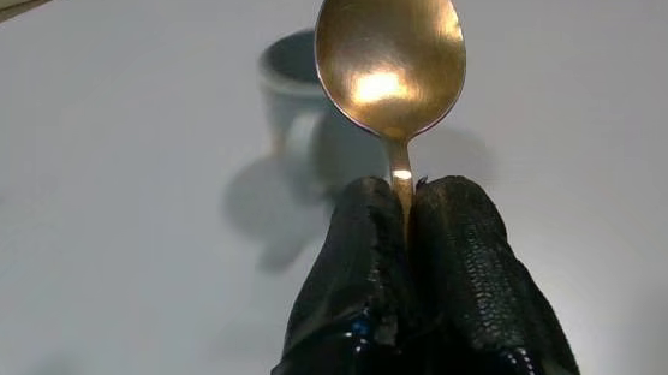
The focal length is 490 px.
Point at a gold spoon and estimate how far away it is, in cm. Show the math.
Location: (389, 51)
Endpoints: (342, 112), (463, 41)
Span in the image = sqrt((463 - 342)^2 + (112 - 41)^2) = 140 px
Physical span: about 3.8 cm
Distance = focal length * physical span / span in the image = 490 * 3.8 / 140 = 13.3 cm
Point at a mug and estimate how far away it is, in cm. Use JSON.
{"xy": [323, 150], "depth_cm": 24.2}
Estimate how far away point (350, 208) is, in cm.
8.3
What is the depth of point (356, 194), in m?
0.09
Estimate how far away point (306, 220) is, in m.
0.27
